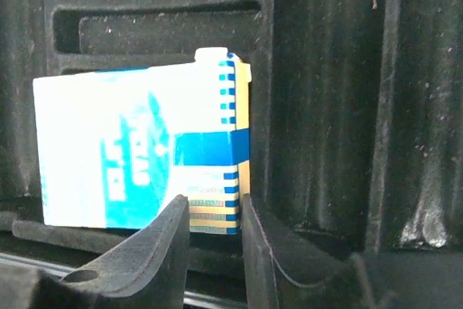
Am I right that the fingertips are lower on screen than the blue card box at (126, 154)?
yes

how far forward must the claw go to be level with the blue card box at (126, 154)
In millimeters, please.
approx. 17 mm

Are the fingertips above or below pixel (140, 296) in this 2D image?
above

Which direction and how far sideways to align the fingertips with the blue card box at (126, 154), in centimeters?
3.5 cm to the left

